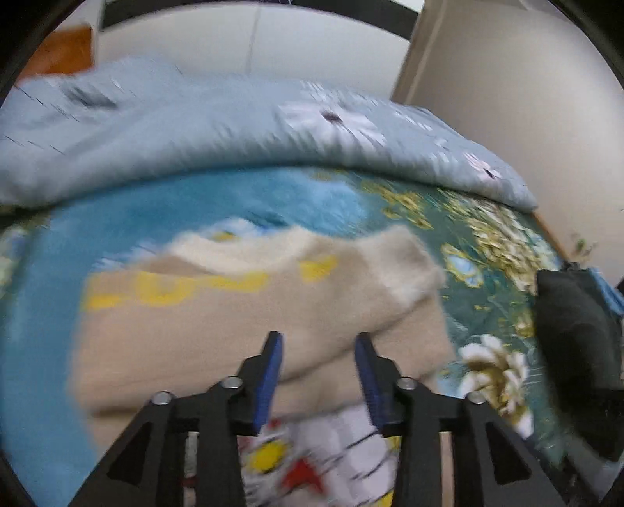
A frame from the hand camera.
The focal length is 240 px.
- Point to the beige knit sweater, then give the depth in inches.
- (218, 323), 6.4 in
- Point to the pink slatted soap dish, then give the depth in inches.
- I'd need a view that shows the pink slatted soap dish, and this one doesn't.
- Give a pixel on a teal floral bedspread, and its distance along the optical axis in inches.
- (487, 249), 13.4 in
